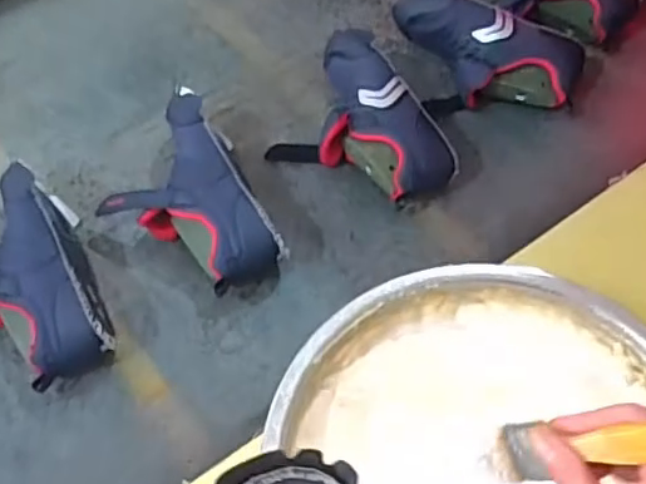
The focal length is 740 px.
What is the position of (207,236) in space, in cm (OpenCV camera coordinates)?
(-11.6, -0.6, 74.2)

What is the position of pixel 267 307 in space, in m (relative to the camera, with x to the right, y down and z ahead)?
(-0.057, 0.068, 0.762)

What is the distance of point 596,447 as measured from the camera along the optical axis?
1.260 feet

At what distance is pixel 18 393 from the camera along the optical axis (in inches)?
28.36

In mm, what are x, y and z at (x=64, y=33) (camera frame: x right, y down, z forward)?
(-342, -277, 978)

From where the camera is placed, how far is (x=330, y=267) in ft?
2.599

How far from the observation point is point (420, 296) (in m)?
0.616

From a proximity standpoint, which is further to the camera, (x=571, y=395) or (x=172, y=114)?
(x=172, y=114)

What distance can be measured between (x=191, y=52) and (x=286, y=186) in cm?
25.5

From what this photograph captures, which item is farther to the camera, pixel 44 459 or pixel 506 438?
pixel 44 459

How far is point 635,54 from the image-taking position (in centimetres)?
97.3

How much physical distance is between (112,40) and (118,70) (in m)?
0.054

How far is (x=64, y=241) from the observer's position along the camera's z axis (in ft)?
2.447

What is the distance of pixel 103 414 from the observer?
27.87 inches

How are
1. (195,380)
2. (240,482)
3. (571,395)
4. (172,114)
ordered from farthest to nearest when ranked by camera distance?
(172,114) > (195,380) > (571,395) > (240,482)

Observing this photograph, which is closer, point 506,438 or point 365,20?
point 506,438

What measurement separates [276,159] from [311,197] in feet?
0.218

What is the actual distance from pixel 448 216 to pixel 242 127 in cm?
28.5

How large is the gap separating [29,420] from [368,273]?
36.5cm

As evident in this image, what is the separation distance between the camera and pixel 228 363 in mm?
727

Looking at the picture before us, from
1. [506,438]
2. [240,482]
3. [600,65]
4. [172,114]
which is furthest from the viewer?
[600,65]

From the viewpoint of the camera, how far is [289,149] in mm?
863

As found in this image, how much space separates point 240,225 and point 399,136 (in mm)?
203
